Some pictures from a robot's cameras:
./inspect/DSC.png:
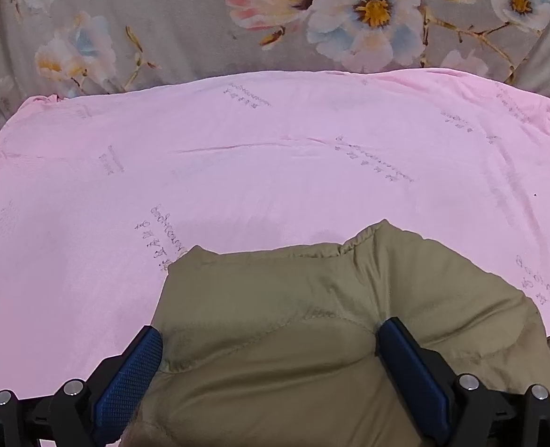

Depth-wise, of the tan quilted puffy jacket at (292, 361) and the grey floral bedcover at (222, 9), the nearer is the tan quilted puffy jacket.
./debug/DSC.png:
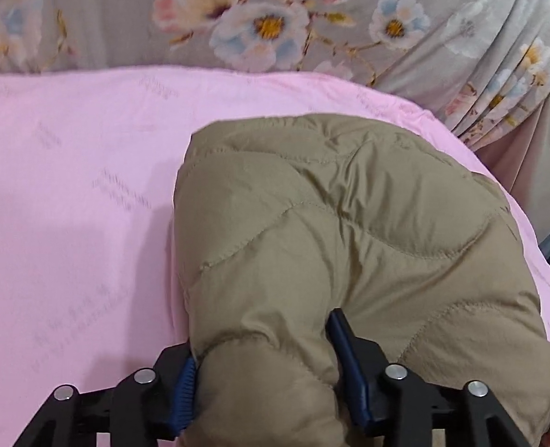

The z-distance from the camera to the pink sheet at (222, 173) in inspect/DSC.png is 30.1 cm.
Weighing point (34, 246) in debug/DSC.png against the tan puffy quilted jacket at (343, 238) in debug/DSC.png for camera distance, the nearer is the tan puffy quilted jacket at (343, 238) in debug/DSC.png.
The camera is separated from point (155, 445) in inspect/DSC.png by 7.5 cm.
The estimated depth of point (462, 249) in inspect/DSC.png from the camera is 19.5 cm.
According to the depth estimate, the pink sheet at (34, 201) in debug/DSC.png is 25.1 cm from the camera.
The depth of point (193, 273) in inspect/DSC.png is 12.2 cm.
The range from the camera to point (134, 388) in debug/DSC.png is 6.4 cm.
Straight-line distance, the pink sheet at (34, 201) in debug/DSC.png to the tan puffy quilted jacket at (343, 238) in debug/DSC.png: 33.4 cm.
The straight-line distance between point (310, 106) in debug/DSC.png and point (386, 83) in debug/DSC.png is 28.6 cm.
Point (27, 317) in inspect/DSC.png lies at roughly 17.5 cm from the camera.
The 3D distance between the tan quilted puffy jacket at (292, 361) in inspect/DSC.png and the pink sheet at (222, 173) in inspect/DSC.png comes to 23.8 cm.
